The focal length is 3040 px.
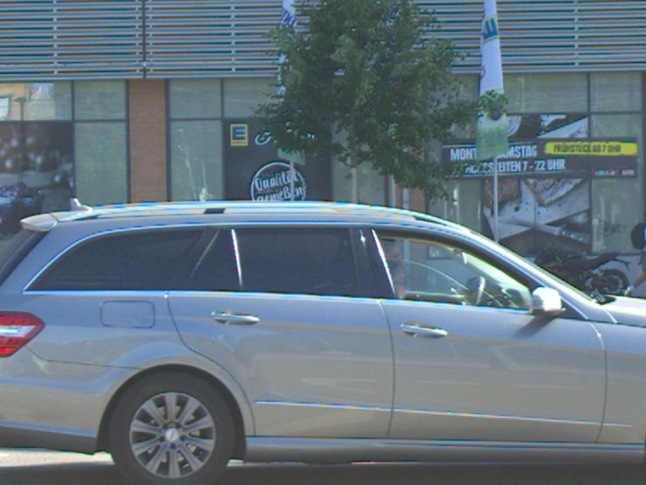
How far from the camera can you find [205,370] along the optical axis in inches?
614

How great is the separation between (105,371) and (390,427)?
1.50 meters

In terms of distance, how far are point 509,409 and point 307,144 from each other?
38502mm

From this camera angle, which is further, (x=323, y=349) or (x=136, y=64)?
(x=136, y=64)

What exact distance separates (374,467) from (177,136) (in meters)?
46.9

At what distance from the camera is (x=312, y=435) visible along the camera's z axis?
617 inches

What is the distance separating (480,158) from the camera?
55.2m

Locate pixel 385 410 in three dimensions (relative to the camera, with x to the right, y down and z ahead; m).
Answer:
(0.32, 0.86, 15.69)

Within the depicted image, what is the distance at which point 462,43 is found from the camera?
5295cm

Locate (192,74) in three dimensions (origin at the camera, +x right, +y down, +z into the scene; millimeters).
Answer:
(-2701, -3467, 63019)

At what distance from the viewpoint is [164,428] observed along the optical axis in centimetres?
1556

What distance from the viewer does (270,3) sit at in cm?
6257

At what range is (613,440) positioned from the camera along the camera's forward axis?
1596 cm

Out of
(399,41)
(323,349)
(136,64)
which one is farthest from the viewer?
(136,64)

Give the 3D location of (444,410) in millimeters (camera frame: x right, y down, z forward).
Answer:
(627, 865, 15729)

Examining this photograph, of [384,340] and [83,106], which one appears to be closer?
[384,340]

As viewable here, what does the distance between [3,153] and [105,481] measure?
48290mm

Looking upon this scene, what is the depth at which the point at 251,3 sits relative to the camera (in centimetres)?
6256

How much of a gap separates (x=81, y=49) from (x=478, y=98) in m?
10.9

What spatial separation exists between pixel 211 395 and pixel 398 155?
39128 millimetres

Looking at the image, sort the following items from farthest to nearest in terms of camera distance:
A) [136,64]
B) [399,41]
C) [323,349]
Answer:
1. [136,64]
2. [399,41]
3. [323,349]

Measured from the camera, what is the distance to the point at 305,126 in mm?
54315

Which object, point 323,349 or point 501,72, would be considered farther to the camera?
point 501,72
